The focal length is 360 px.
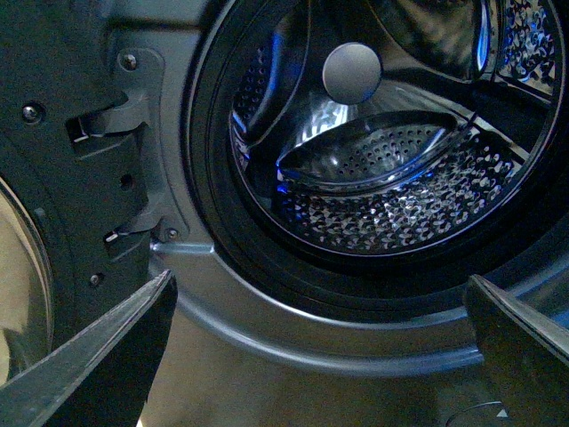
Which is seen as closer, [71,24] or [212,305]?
[71,24]

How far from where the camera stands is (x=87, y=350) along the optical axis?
67 millimetres

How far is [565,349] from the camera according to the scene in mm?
68

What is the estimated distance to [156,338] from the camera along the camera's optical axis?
87 millimetres

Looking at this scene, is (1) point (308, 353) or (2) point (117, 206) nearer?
(2) point (117, 206)

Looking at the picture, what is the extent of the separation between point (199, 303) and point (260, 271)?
7.9cm

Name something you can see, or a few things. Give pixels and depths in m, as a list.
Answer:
- washing machine [268,321]: 0.402 m
- open door [53,178]: 0.204 m

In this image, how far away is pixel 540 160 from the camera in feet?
1.217

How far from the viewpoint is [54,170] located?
204 millimetres

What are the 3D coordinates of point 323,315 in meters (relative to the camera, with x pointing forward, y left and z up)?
(0.396, -0.044, -0.108)

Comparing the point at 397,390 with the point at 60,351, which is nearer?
the point at 60,351

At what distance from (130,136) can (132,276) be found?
113 millimetres

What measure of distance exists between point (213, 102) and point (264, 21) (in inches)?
2.65

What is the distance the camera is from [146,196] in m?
0.289

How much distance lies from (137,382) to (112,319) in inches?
0.64

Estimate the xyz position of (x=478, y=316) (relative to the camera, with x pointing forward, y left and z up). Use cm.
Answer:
(9.1, -5.1, -2.5)

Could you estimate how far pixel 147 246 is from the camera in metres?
0.301

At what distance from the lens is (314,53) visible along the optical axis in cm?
65.2
